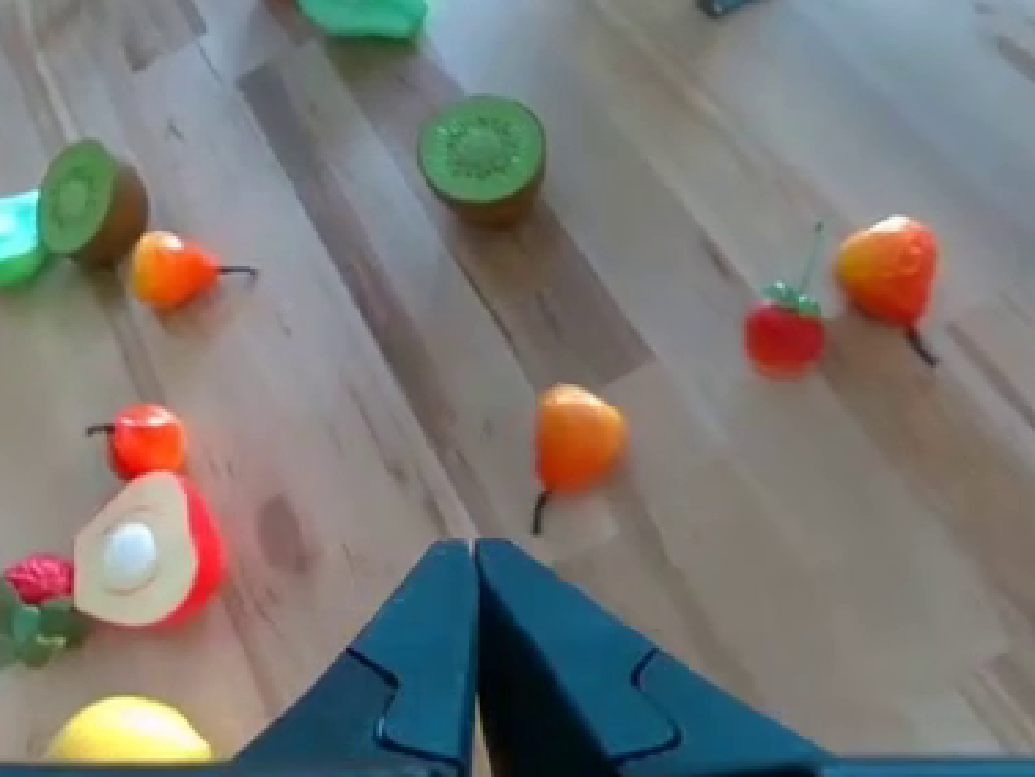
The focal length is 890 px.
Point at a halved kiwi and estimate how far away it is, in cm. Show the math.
Location: (481, 138)
Edges: (418, 161), (544, 161)
Apparent span = 544 - 418 = 126 px
Real span ≈ 4.8 cm
Distance = focal length × real span / apparent span = 890 × 4.8 / 126 = 33.9 cm
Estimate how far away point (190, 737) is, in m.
0.288
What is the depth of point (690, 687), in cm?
6.8
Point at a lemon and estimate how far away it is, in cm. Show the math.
Location: (127, 731)
Edges: (61, 728), (193, 728)
Apparent span = 193 - 61 = 132 px
Real span ≈ 4.3 cm
Distance = focal length × real span / apparent span = 890 × 4.3 / 132 = 29.0 cm
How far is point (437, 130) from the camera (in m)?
0.348
